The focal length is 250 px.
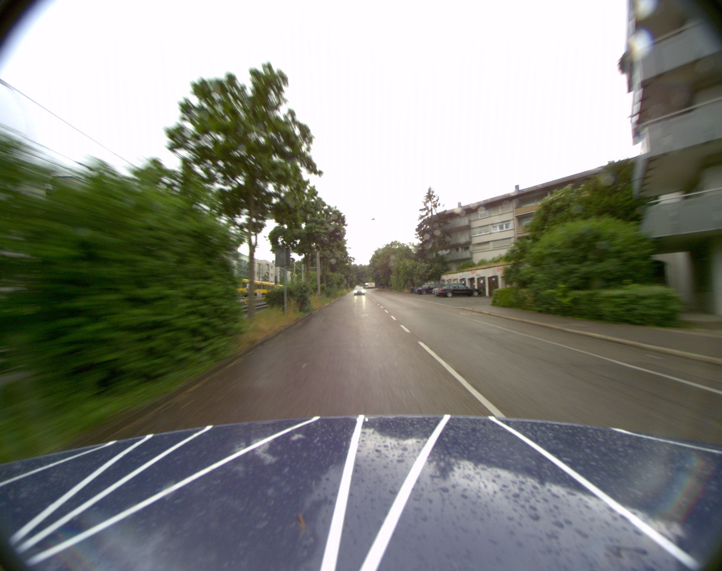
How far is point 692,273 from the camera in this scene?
1103 cm

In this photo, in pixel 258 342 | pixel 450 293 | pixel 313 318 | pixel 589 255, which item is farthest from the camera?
pixel 450 293

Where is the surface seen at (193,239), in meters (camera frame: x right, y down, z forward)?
(-2.86, -0.83, 4.30)

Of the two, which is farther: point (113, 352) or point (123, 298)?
point (123, 298)

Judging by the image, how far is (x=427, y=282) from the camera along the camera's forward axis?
4303cm

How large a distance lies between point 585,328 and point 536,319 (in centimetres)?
201

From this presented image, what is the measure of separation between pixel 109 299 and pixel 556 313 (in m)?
13.6

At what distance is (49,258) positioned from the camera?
8.11ft

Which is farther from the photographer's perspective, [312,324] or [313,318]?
[313,318]

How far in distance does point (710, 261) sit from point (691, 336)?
188 inches

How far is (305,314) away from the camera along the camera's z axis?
13.4 meters

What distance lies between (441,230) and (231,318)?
4044cm

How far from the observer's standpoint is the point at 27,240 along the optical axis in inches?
96.5

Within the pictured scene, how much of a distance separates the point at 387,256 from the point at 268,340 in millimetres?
66688

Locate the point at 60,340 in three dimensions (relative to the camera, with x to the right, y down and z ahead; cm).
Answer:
(-319, 55, 268)

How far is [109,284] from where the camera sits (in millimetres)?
2984

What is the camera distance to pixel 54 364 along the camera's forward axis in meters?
2.76

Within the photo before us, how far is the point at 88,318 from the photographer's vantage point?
2908 mm

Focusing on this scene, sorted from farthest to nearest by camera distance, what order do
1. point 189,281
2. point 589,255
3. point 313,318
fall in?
point 313,318 > point 589,255 > point 189,281

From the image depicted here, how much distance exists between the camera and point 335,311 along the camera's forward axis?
16.7 m

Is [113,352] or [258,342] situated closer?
[113,352]

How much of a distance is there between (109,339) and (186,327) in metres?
1.18

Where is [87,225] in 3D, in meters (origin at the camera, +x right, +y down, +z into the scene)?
(-3.31, -0.75, 3.05)
